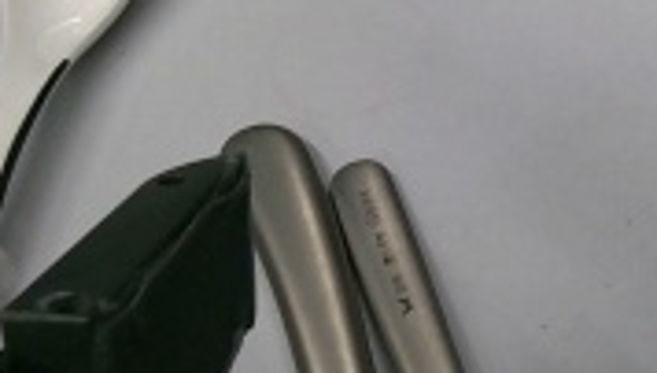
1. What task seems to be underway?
Probably picking up metal utensils
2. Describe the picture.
A dark gripper finger is beside two metal handles on a pale surface, with part of a glossy white object in the upper left corner.
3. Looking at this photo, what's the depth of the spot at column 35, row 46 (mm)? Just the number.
197
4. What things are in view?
Two metal handles, a dark gripper finger, and part of a white object with a black edge are in view.
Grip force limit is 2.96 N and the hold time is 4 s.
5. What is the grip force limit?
2.96 N
